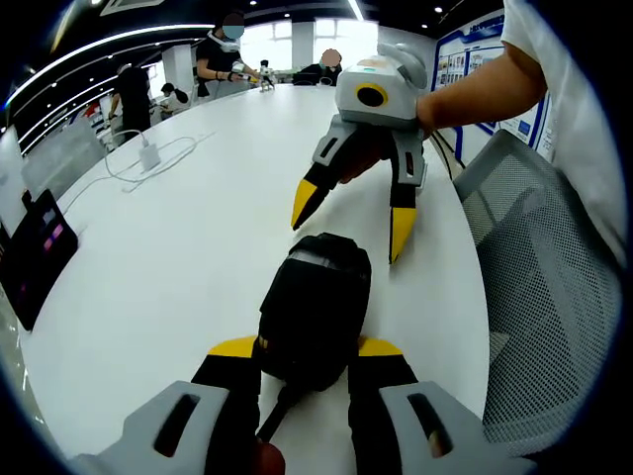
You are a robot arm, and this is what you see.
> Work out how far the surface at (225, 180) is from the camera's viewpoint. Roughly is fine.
Maybe 30 cm.
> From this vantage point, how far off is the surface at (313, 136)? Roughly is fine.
The camera is 43 cm from the surface at (313, 136).
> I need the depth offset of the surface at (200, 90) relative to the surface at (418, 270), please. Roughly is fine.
Around 87 cm, I think.
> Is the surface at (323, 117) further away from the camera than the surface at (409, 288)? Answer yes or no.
yes
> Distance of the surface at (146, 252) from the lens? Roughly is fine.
It's about 20 cm away.
